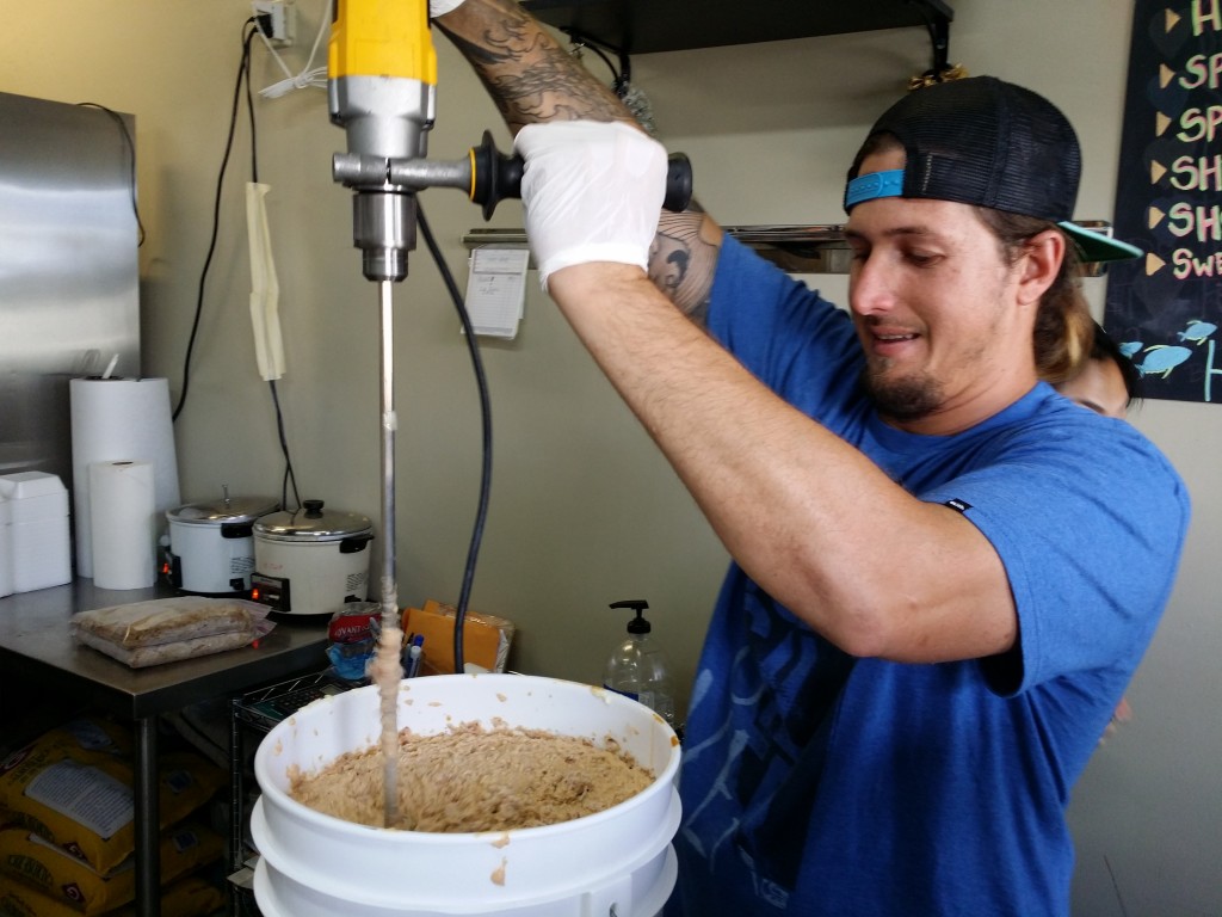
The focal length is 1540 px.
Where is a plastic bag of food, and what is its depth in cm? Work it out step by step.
Location: (170, 627)
Edges: (72, 634), (270, 622)
Size in the image = √((270 - 72)² + (634 - 622)²) = 198 px
Real size ≈ 26.2 cm
Distance = focal length · real size / size in the image = 1540 · 26.2 / 198 = 203.8 cm
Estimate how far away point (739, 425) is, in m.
1.142
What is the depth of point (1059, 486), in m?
1.172
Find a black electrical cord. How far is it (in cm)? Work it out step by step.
Location: (199, 300)
Edges: (244, 24), (281, 505)
Size in the image = √((281 - 244)² + (505 - 24)²) = 482 px
Real size ≈ 75.1 cm
Distance = focal length · real size / size in the image = 1540 · 75.1 / 482 = 239.9 cm
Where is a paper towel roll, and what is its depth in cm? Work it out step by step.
Location: (119, 439)
Edges: (91, 576), (133, 380)
Size in the image = √((133 - 91)² + (576 - 380)²) = 200 px
Real size ≈ 30.7 cm
Distance = focal length · real size / size in the image = 1540 · 30.7 / 200 = 236.4 cm
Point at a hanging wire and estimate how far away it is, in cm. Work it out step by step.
Location: (486, 431)
Edges: (423, 208), (463, 670)
Size in the image = √((463 - 423)² + (670 - 208)²) = 464 px
Real size ≈ 38.1 cm
Distance = focal length · real size / size in the image = 1540 · 38.1 / 464 = 126.5 cm
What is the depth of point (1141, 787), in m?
1.725
